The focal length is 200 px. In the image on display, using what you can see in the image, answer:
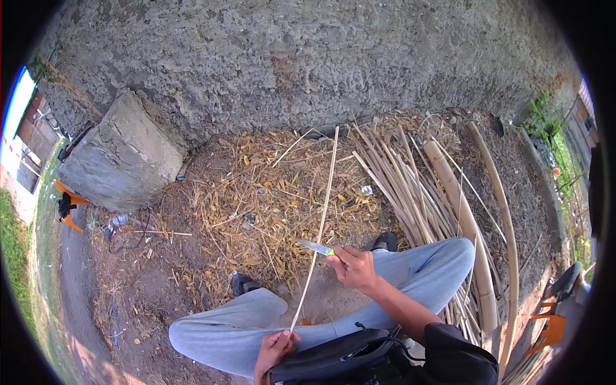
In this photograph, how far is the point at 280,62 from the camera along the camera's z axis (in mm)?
669

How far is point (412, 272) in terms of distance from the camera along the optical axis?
487 mm

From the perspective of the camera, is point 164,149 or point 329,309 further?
point 164,149

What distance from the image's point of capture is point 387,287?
1.278 feet

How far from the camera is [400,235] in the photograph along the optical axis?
0.794 metres

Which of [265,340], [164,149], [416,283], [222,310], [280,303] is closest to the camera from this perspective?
[265,340]

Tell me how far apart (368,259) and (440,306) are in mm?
263

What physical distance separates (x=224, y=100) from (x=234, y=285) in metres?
0.824

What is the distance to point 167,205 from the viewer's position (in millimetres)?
883

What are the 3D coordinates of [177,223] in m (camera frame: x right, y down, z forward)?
(-0.628, 0.154, 0.857)

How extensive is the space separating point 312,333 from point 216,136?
966 millimetres

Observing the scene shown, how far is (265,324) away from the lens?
1.848ft

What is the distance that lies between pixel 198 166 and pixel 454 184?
127.8cm

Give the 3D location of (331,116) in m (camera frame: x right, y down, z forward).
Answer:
(0.161, -0.409, 1.001)

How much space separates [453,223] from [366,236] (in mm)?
457

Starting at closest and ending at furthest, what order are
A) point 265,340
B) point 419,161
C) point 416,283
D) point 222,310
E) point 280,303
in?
1. point 265,340
2. point 416,283
3. point 222,310
4. point 280,303
5. point 419,161

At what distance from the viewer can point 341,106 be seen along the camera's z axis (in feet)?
3.100

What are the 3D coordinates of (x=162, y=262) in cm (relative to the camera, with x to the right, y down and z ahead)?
(-71.1, 35.8, 78.3)

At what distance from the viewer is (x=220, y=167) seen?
3.062 feet

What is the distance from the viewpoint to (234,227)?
855mm

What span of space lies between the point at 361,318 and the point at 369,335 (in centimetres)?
15.8

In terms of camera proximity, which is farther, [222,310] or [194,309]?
[194,309]
